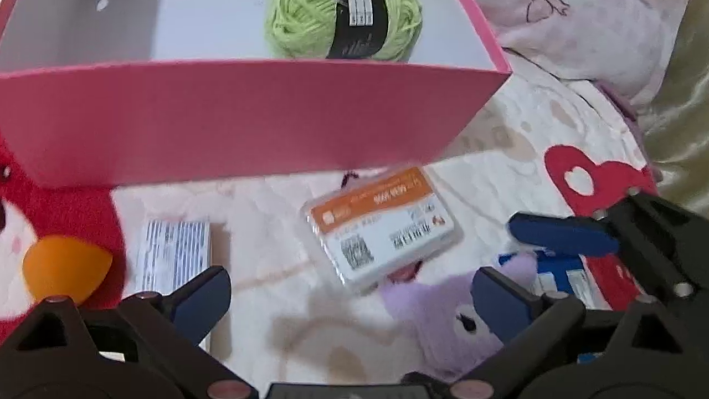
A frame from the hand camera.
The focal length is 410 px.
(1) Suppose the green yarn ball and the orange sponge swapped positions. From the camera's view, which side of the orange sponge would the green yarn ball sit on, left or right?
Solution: left
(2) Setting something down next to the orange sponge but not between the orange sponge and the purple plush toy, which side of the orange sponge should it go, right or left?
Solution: left
